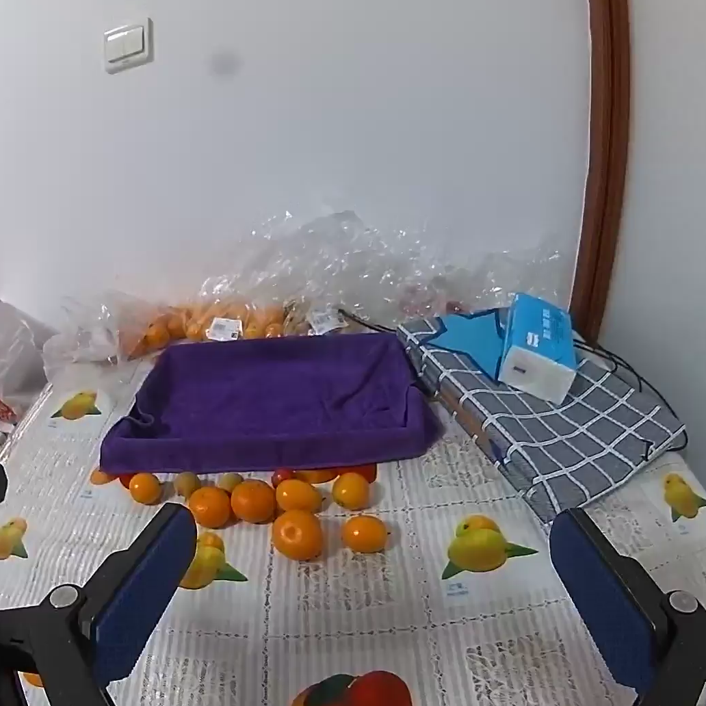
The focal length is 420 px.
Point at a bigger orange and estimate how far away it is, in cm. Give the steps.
Pixel: (253, 498)
Edges: (253, 479), (253, 523)
Size in pixels = 523 - 479 = 44 px
Actual size ≈ 3.9 cm
Distance = focal length · actual size / size in pixels = 420 · 3.9 / 44 = 37.2 cm
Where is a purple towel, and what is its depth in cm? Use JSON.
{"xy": [298, 402], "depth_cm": 49.8}
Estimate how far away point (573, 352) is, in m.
0.48
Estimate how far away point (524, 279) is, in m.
0.69
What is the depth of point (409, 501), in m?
0.39
